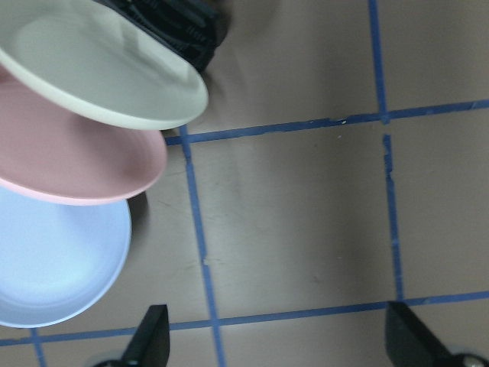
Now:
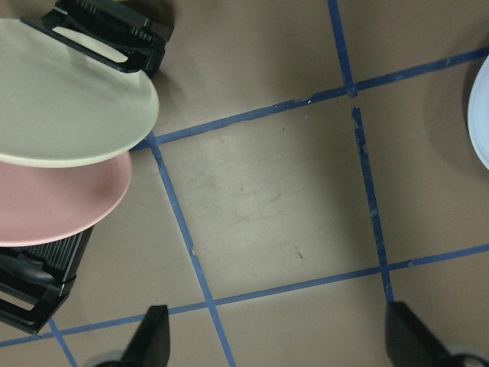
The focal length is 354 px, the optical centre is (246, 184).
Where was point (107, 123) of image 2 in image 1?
[156, 102]
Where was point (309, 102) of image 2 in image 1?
[343, 122]
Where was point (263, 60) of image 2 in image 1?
[306, 76]
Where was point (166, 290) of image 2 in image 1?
[166, 302]
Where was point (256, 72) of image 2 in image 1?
[297, 87]
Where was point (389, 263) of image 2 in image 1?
[406, 298]
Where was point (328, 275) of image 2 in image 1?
[341, 304]
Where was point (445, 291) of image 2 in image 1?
[458, 336]
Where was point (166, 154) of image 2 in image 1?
[196, 153]
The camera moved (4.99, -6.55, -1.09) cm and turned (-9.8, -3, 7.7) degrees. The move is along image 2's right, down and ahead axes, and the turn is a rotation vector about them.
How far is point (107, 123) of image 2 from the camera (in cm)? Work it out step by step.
In image 1: (156, 102)
Lens distortion: small
Without the rotation = (156, 102) rotated by (9.8, 3, -7.7) degrees = (157, 49)
Parallax in y = 49 - 123 = -74 px
Pixels from centre = 49 - 184 = -135 px
Depth = (focal length × move down - pixels from centre × move ahead) / parallax = (354 × (-6.55) - (-135) × (-1.09)) / (-74) = (-2318.7 - 147.15) / (-74) = -2465.85 / (-74) = 33.3 cm
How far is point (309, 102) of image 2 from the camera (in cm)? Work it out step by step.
In image 1: (343, 122)
Lens distortion: small
Without the rotation = (343, 122) rotated by (9.8, 3, -7.7) degrees = (355, 41)
Parallax in y = 41 - 102 = -61 px
Pixels from centre = 41 - 184 = -143 px
Depth = (focal length × move down - pixels from centre × move ahead) / parallax = (354 × (-6.55) - (-143) × (-1.09)) / (-61) = (-2318.7 - 155.87) / (-61) = -2474.57 / (-61) = 40.6 cm
